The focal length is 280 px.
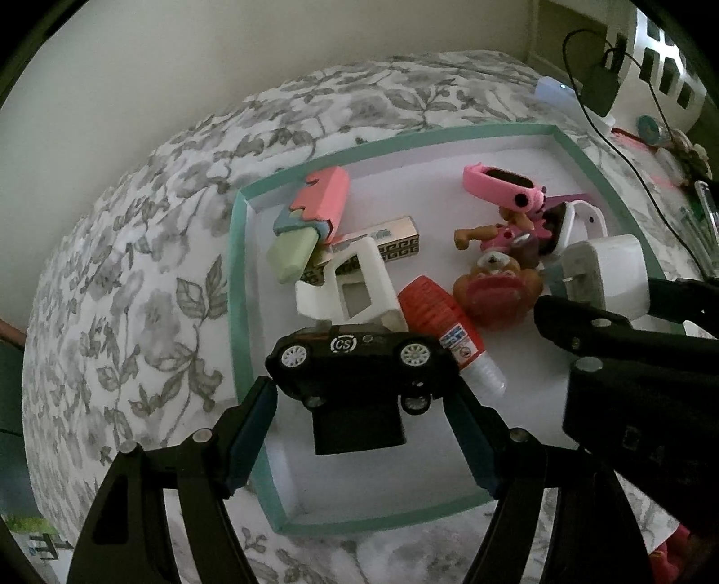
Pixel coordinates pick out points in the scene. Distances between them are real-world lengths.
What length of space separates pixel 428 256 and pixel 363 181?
8.4 centimetres

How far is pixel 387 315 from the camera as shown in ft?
0.39

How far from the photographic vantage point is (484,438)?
71mm

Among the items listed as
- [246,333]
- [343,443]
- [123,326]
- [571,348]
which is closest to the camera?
[571,348]

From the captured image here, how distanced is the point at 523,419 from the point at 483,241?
10.5 cm

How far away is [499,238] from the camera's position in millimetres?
137

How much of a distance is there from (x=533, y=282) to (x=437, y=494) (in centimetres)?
12.2

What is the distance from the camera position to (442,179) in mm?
190

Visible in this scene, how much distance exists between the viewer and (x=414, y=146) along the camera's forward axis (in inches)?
7.31

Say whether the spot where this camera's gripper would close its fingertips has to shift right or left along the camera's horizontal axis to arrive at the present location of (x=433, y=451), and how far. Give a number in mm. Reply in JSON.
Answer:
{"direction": "right", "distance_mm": 40}

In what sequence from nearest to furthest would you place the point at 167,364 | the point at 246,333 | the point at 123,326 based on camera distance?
the point at 246,333, the point at 167,364, the point at 123,326

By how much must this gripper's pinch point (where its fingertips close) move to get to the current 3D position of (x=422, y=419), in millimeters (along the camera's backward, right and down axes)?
(-6, 34, 24)

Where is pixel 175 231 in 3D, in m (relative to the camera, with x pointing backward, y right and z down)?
(-0.228, -0.185, -0.078)

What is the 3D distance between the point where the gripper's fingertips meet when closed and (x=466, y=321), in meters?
0.06

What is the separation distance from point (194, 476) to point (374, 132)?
278mm

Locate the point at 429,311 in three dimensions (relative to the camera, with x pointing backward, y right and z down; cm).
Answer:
(-13.6, 3.6, 0.1)

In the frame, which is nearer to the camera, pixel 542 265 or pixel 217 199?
pixel 542 265

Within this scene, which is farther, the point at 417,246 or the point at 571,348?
the point at 417,246

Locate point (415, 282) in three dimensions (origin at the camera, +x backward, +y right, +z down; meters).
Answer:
(-0.142, 0.030, -0.014)

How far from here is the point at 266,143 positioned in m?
0.25

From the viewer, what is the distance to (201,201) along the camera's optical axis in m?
0.22

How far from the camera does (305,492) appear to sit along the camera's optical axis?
132mm

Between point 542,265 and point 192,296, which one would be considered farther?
point 192,296

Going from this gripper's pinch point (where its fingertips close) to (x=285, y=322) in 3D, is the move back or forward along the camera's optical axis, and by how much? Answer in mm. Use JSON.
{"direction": "forward", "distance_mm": 40}

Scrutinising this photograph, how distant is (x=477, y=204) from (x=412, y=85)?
222mm

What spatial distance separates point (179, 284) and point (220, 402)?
0.11 metres

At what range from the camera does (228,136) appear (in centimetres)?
28.1
